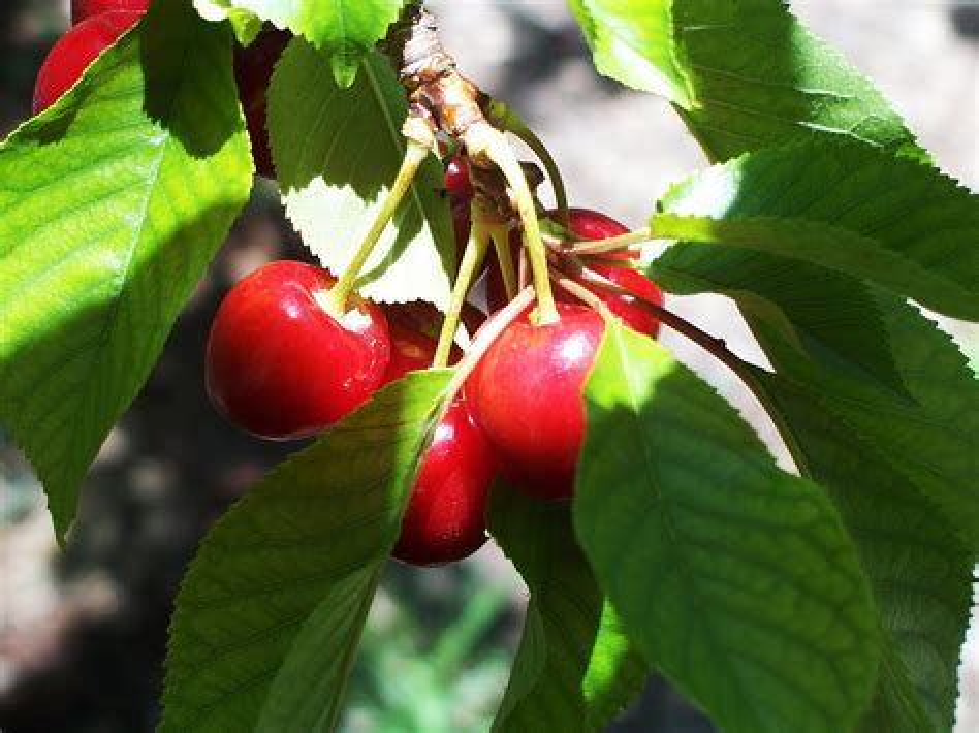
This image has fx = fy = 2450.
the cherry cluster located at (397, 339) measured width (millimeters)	56
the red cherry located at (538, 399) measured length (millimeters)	22
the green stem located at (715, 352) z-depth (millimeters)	308
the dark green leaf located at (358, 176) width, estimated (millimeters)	20
